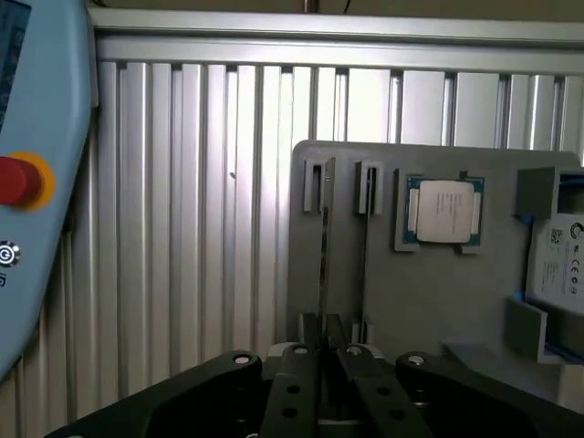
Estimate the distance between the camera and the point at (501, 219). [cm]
25.8
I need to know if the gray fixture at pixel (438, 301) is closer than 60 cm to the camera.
Yes
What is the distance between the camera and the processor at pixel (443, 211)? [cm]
24.4
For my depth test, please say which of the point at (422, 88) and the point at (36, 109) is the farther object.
point at (422, 88)
